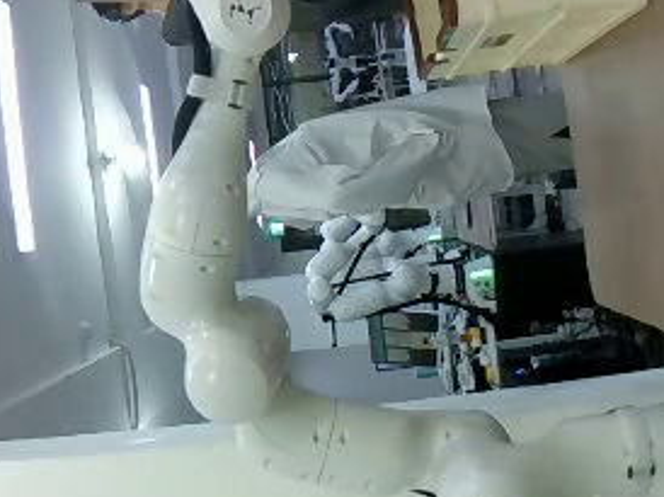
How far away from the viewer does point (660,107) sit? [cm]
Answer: Its depth is about 83.0 cm.
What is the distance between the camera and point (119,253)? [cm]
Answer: 396.6 cm.
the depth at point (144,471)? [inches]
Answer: Its depth is about 75.2 in.
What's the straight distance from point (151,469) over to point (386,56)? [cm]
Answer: roughly 391.3 cm
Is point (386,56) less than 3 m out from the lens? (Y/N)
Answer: N
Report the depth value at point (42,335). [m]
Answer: I'd estimate 3.078 m.
